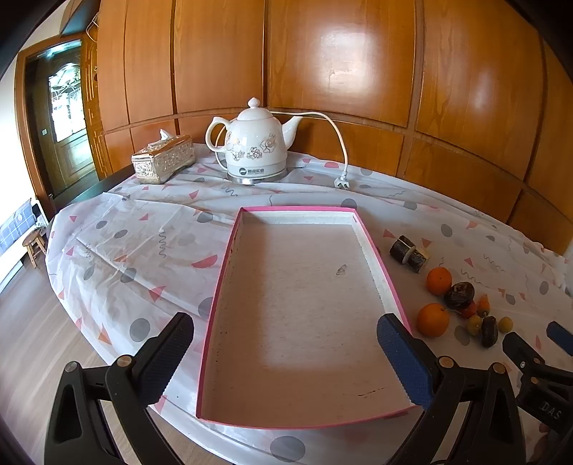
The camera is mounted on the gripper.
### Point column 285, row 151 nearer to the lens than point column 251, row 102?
No.

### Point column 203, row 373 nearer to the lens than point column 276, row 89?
Yes.

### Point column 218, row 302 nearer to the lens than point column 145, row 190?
Yes.

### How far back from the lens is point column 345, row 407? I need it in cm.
15.3

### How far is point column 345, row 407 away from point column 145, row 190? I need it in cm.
62.2

